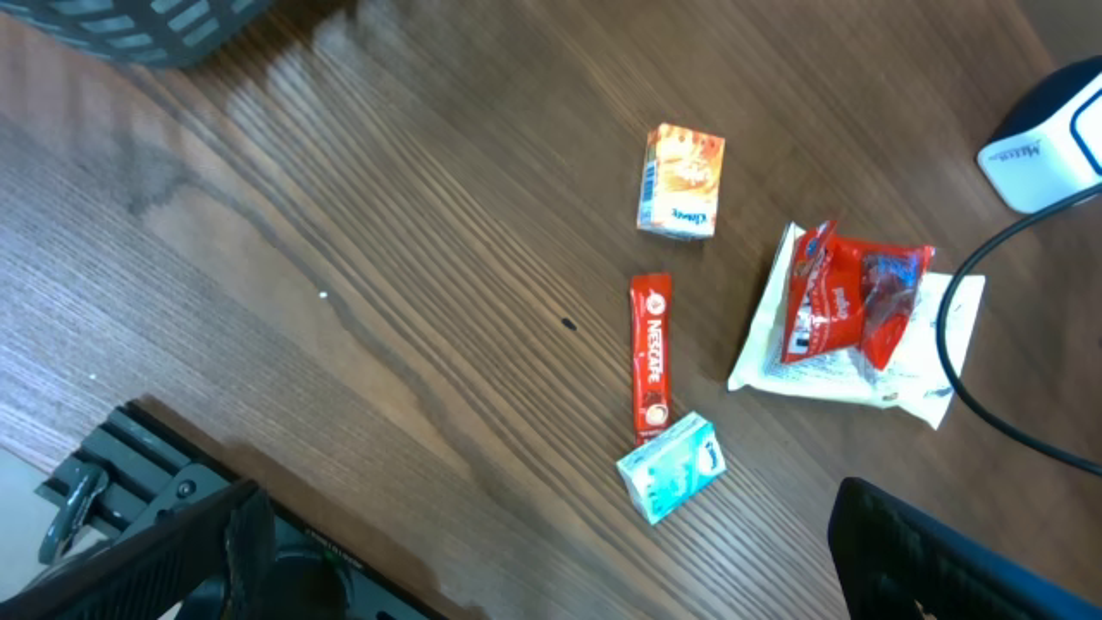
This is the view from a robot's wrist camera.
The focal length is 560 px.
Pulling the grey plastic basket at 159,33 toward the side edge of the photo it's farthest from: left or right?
right
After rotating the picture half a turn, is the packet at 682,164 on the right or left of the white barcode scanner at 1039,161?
right
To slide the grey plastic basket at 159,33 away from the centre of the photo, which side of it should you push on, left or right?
right
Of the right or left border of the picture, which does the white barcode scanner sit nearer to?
right
